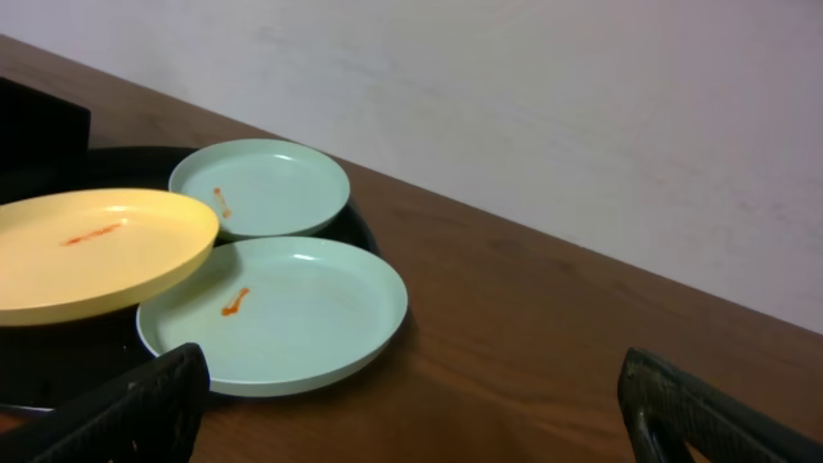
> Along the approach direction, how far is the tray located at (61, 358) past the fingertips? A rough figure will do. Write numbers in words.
Thirteen centimetres
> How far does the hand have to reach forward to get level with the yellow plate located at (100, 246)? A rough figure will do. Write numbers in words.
Twenty-two centimetres
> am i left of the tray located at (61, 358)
No
